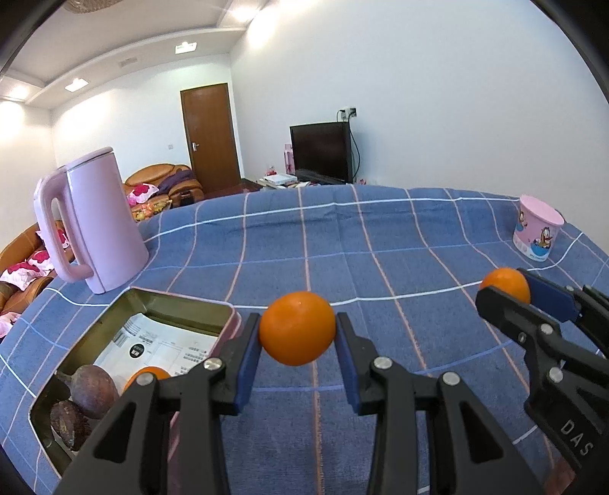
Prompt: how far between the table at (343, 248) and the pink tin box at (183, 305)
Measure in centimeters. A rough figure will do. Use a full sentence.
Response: The table at (343, 248) and the pink tin box at (183, 305) sit about 22 cm from each other.

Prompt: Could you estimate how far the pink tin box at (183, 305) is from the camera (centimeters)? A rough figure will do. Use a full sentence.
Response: Measured from the camera, the pink tin box at (183, 305) is 19 cm away.

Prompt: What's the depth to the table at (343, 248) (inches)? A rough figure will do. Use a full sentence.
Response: The range from the camera to the table at (343, 248) is 12 in.

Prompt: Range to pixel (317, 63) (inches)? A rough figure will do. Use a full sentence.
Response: In this image, the depth of pixel (317, 63) is roughly 56 in.

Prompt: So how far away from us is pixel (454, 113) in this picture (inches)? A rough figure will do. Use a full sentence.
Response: The distance from the camera to pixel (454, 113) is 31 in.

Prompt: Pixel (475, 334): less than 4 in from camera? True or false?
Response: False.

